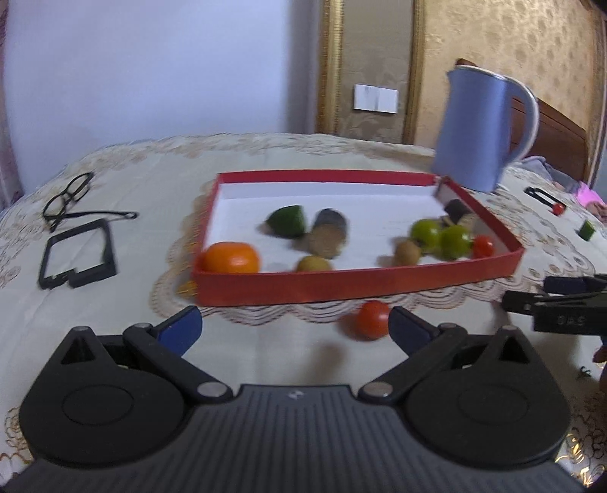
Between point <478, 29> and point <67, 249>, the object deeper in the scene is point <478, 29>.
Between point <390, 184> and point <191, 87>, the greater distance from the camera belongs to point <191, 87>.
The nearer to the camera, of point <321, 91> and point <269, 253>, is point <269, 253>.
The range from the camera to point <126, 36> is 62.2 centimetres.
